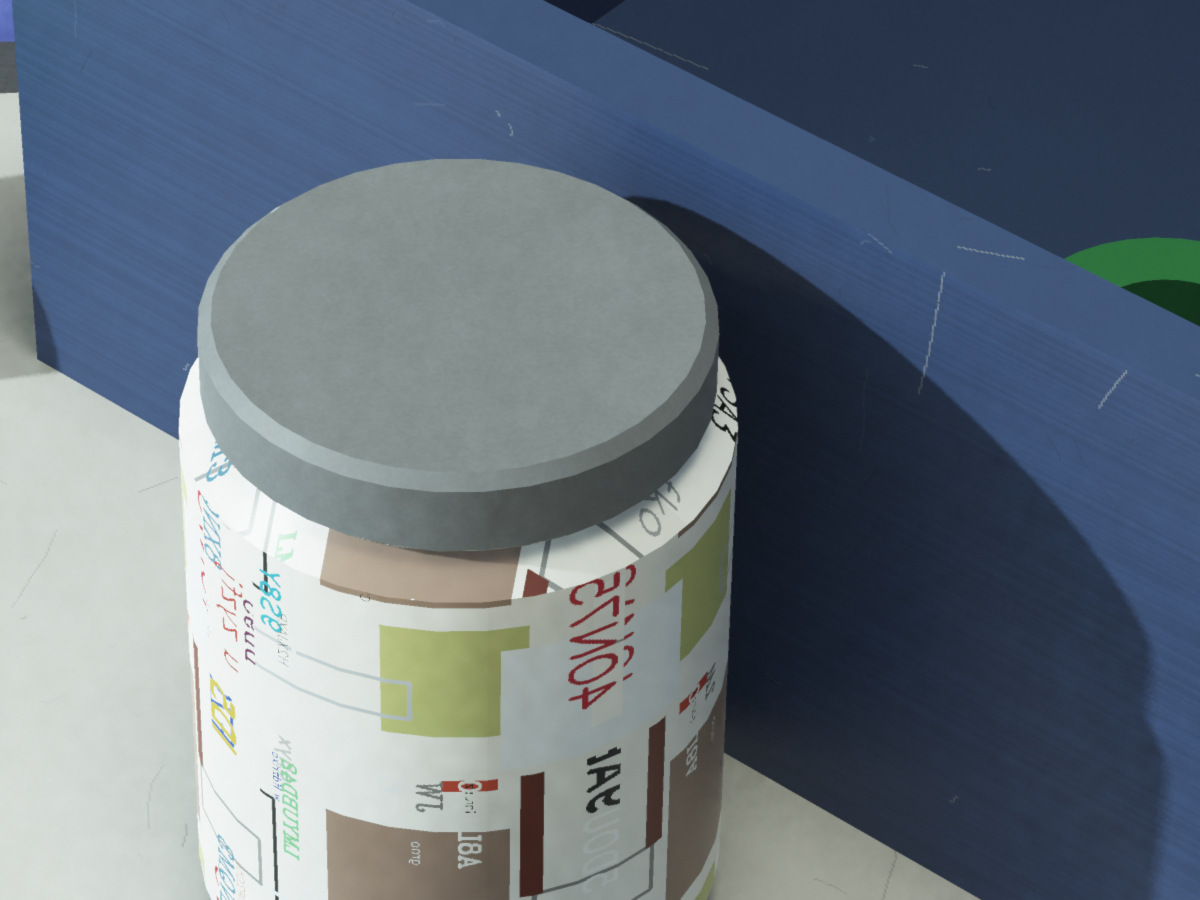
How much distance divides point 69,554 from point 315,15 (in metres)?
0.12

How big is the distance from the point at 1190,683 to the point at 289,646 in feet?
0.44

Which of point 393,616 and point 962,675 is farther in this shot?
point 962,675

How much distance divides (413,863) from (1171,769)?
0.376 ft

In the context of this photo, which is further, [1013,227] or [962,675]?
[1013,227]

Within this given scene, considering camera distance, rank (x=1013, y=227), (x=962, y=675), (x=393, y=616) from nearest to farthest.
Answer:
(x=393, y=616)
(x=962, y=675)
(x=1013, y=227)

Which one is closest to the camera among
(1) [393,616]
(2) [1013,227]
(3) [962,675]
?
(1) [393,616]

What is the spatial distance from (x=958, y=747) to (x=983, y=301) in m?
0.09

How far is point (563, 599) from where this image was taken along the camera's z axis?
74.8cm

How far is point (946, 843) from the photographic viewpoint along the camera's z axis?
2.727 feet

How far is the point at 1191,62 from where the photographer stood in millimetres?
998

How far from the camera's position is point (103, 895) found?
830 millimetres

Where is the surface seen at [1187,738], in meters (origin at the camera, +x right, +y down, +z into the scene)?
(0.088, 0.043, 0.780)

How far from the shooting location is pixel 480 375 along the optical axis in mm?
751

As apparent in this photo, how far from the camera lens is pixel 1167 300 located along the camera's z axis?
92.1cm

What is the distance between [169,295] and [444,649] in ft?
0.53

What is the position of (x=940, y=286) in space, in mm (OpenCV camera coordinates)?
(50, -24, 764)

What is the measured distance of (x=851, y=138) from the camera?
97.8 cm

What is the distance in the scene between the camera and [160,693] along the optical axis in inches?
34.09

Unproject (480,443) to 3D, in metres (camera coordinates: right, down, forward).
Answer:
(-0.017, -0.001, 0.740)

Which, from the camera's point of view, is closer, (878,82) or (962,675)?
(962,675)

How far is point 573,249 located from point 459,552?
5.5cm

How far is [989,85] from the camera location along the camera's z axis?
99.2cm
